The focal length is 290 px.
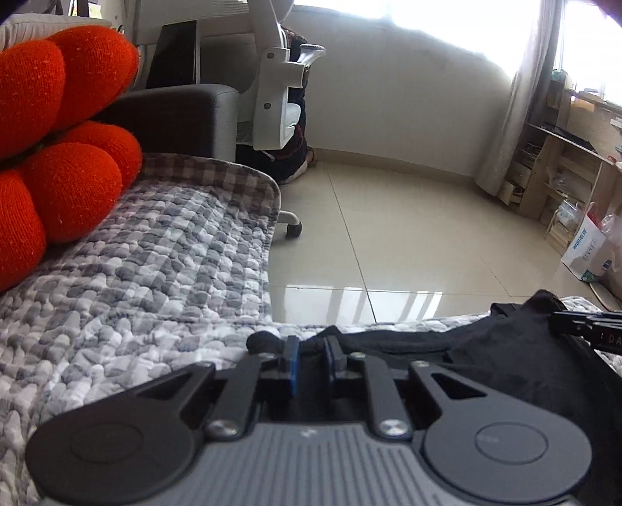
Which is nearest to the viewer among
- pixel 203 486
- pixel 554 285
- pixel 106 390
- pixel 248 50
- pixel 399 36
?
pixel 203 486

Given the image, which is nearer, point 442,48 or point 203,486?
point 203,486

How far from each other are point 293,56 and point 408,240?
79.4 cm

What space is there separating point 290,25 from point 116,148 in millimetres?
1662

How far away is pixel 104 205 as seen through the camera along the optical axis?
0.228m

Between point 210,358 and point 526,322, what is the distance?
0.240 m

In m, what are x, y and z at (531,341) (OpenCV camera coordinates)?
(0.172, 0.050, 0.171)

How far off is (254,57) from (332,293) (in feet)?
2.036

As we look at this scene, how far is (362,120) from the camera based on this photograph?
164.7 centimetres

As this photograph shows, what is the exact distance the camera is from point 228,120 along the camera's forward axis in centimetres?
41.0

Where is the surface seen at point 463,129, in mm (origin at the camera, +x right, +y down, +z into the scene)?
(1089, -1024, 1644)

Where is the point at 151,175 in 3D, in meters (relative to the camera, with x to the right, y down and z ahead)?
(-0.233, -0.151, 0.373)

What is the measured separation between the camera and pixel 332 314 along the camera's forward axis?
2.415ft

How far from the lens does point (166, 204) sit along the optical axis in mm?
312

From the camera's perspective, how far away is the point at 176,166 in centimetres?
37.7

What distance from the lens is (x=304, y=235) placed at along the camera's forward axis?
40.11 inches

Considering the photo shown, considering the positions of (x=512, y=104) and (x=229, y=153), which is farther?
(x=512, y=104)

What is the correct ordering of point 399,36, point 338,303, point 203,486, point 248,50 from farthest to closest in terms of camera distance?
point 399,36 → point 338,303 → point 248,50 → point 203,486

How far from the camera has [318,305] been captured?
2.473 ft

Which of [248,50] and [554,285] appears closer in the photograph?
[248,50]

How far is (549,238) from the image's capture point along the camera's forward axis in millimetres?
1360

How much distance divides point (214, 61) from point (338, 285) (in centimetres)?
65.8

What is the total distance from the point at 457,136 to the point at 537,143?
2.127 ft
